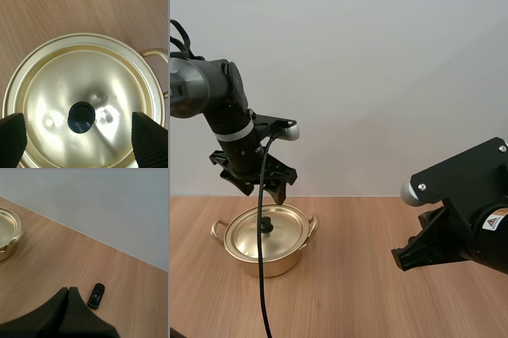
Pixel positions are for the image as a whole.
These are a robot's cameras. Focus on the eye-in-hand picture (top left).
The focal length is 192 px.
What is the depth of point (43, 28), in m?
0.27
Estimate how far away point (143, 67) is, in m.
0.20
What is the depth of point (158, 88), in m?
0.20
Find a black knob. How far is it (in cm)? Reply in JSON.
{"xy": [81, 117], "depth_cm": 16.6}
